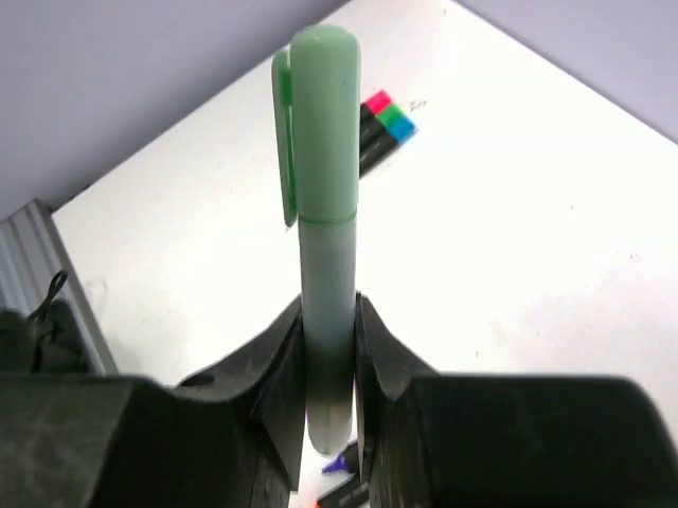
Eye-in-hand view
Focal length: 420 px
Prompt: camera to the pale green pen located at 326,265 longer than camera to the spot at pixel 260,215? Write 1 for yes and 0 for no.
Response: 0

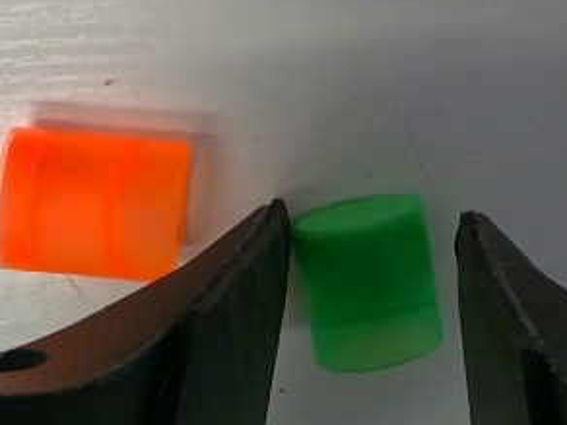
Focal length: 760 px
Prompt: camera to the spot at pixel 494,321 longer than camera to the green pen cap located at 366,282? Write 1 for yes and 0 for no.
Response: 0

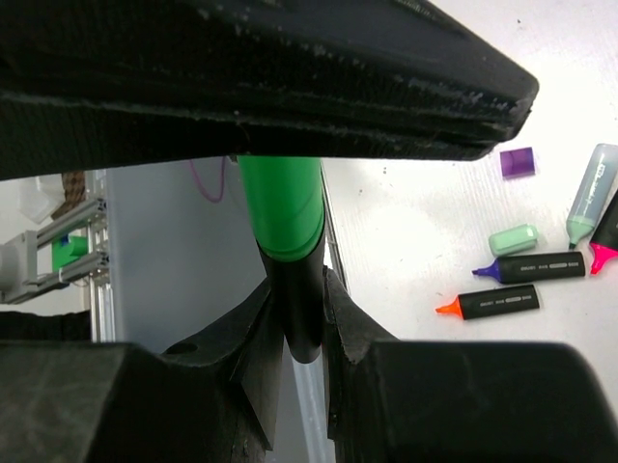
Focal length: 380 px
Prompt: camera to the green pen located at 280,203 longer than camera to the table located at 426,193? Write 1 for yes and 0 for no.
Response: 0

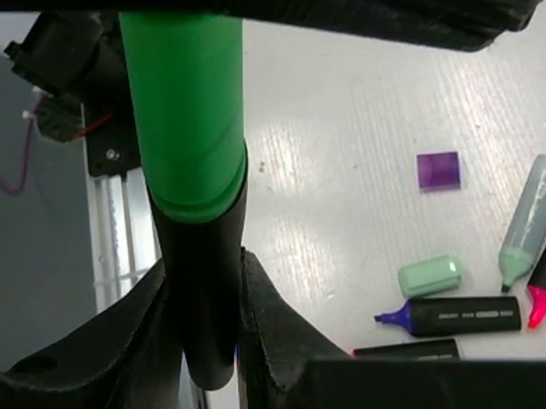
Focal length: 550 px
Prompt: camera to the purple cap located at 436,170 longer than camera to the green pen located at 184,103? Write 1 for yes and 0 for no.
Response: 1

